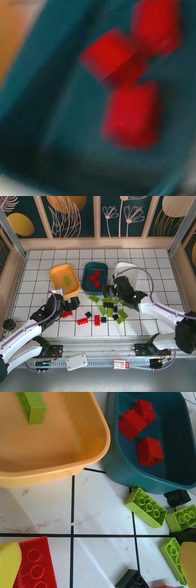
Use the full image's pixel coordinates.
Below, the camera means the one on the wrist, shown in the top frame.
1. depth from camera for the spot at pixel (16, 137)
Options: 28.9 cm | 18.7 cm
28.9 cm
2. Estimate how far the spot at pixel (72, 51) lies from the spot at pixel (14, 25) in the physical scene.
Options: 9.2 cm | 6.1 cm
9.2 cm
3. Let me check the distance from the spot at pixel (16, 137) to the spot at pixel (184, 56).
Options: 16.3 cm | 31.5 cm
16.3 cm
